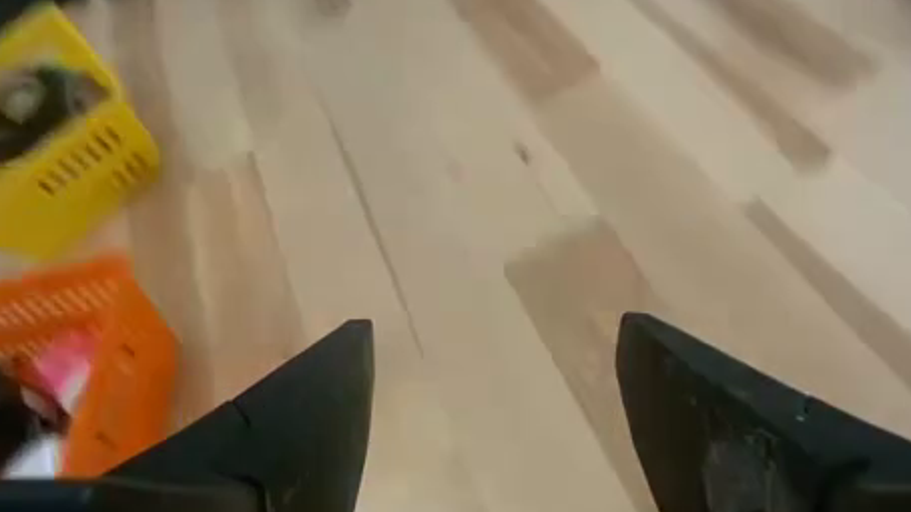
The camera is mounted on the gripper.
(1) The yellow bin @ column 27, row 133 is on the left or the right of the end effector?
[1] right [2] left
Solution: 2
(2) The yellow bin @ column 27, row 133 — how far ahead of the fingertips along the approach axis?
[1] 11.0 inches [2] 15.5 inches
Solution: 1
